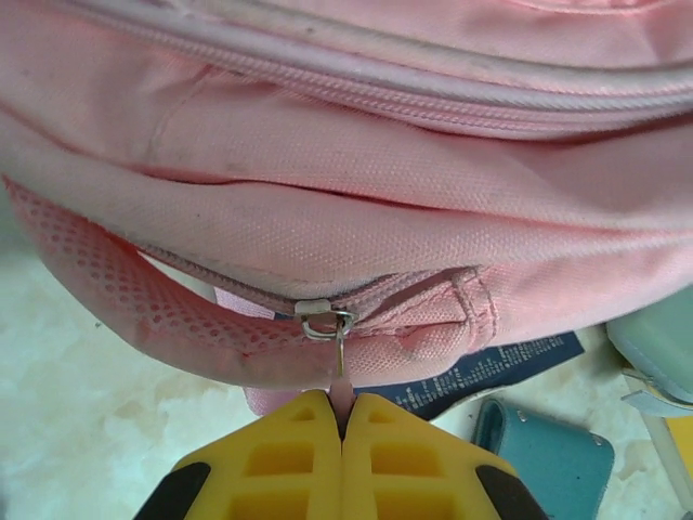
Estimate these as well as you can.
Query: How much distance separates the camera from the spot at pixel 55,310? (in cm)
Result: 17.2cm
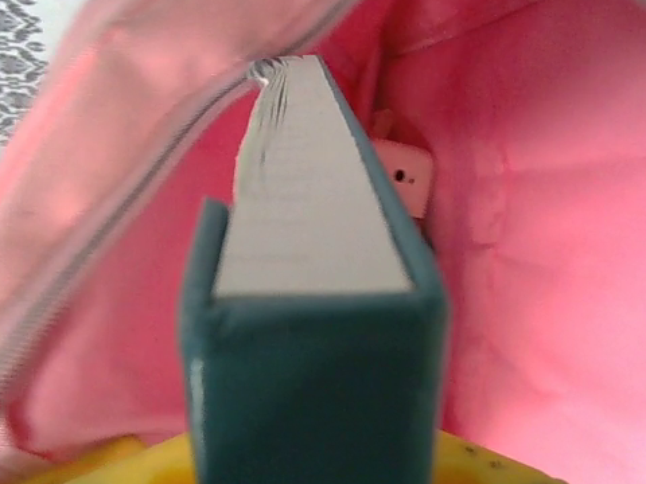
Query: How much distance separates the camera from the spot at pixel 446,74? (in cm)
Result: 32.1cm
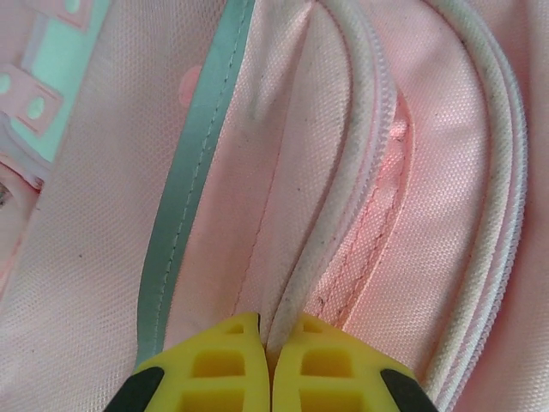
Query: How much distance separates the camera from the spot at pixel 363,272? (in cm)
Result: 9.4cm
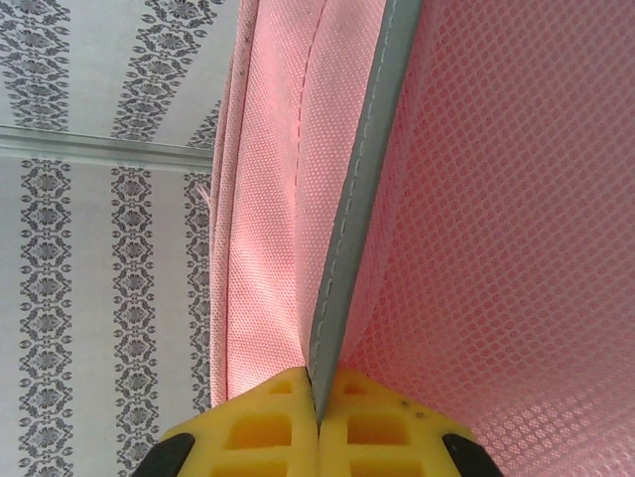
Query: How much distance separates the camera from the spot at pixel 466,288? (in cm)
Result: 11.5cm
